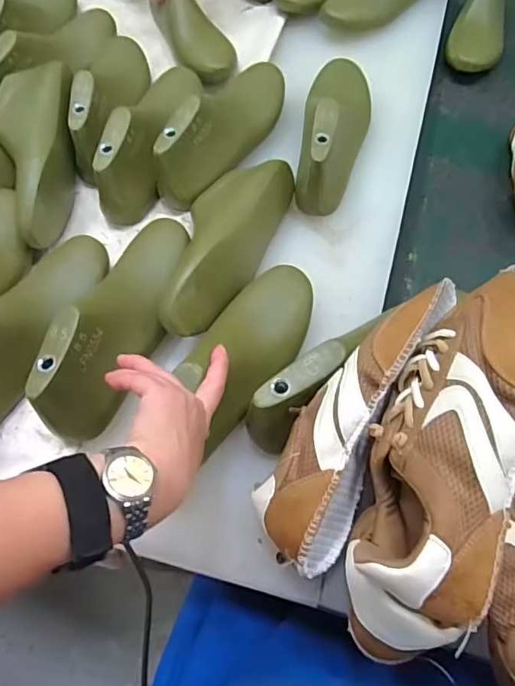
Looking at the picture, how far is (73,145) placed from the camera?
24.63 inches

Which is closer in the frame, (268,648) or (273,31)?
(268,648)

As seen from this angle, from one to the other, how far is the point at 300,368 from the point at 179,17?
596mm

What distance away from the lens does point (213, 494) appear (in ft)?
1.554

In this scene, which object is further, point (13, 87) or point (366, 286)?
point (13, 87)

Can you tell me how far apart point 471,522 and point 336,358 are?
0.528 ft

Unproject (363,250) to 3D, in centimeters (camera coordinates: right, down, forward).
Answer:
(12.1, -10.6, 59.7)

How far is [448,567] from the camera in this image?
30.5 centimetres

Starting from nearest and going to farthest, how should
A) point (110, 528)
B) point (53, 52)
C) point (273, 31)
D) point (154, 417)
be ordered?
point (110, 528) < point (154, 417) < point (53, 52) < point (273, 31)

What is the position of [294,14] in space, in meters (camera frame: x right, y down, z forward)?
(0.057, -0.505, 0.810)

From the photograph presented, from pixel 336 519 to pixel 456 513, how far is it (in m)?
0.115

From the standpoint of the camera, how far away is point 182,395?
369 mm

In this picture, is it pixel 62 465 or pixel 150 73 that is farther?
pixel 150 73

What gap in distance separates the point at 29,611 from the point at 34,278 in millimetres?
864

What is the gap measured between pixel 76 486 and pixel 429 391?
0.232 m

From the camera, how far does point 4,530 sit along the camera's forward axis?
0.873 ft

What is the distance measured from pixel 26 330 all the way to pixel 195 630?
314 millimetres

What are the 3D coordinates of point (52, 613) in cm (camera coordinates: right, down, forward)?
(-42.7, 56.4, 108.1)

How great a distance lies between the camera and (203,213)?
1.878ft

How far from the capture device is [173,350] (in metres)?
0.524

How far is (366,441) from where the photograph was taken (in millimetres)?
397

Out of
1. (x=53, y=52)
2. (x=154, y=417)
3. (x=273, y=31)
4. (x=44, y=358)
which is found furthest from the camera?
(x=273, y=31)

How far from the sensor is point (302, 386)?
421mm
